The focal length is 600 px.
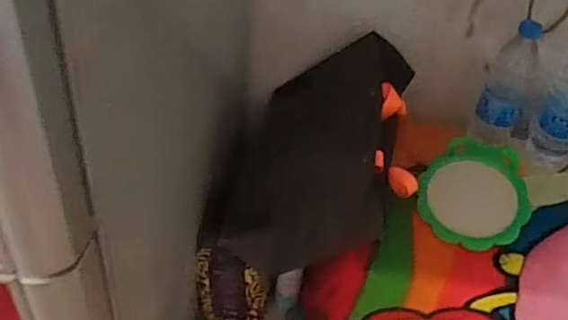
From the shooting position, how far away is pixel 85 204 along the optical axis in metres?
0.483

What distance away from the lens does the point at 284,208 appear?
88.5 centimetres

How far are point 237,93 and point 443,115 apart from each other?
360mm

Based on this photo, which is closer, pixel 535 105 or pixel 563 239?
pixel 563 239

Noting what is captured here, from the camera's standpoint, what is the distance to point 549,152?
0.945m

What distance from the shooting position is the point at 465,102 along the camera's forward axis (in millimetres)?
1027

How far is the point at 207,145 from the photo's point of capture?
1.082m

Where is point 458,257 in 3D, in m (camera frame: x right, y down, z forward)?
(0.235, 0.131, 0.805)

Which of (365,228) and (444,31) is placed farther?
(444,31)

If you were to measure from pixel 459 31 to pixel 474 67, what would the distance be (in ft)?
0.247

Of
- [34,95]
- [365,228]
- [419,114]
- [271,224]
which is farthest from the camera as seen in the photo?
[419,114]

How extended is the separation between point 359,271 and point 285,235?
133 millimetres

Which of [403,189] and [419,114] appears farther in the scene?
[419,114]

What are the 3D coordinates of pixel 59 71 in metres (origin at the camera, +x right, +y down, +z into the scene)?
(-0.150, -0.059, 0.402)

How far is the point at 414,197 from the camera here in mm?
838

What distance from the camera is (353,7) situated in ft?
3.096

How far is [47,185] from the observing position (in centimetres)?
42.8

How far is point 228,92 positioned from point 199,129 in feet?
0.286

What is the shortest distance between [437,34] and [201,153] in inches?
17.86

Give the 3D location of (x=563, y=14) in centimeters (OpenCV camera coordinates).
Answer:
(41.7, -21.7, 89.6)

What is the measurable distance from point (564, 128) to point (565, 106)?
0.110ft

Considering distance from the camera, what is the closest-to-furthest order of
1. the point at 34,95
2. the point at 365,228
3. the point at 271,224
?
the point at 34,95 < the point at 365,228 < the point at 271,224

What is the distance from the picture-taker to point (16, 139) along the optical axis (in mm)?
396
